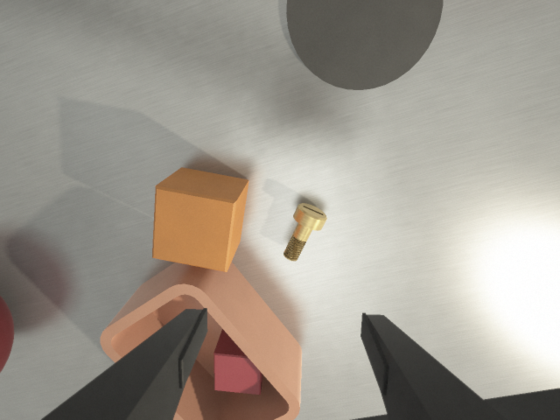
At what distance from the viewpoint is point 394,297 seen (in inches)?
11.39

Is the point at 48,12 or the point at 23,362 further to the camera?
the point at 23,362

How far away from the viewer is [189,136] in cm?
25.8

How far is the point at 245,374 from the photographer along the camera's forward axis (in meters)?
0.278

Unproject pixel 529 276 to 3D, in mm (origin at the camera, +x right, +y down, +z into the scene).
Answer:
(188, 50, 274)

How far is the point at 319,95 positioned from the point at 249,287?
15.5 cm

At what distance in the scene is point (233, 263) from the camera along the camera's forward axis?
0.290 m

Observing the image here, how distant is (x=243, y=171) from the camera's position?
0.264 metres

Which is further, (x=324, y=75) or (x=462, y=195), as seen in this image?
(x=462, y=195)

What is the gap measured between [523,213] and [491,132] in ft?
0.214

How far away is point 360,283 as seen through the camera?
288 mm

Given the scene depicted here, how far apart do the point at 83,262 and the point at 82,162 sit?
8.7 cm

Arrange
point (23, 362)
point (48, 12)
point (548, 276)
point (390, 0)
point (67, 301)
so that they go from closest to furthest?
point (390, 0) → point (48, 12) → point (548, 276) → point (67, 301) → point (23, 362)

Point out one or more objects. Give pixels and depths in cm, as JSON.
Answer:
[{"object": "bin", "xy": [240, 324], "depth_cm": 25.1}, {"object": "block", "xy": [199, 218], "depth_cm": 22.4}, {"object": "coaster", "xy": [361, 38], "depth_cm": 22.4}, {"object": "cube", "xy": [234, 368], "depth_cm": 27.7}, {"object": "bolt", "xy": [306, 223], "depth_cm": 24.9}]

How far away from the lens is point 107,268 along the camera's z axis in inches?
11.89

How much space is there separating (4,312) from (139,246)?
0.124 metres

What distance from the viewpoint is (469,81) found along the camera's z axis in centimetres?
23.1

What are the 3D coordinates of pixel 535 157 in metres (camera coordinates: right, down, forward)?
(0.171, -0.035, 0.244)
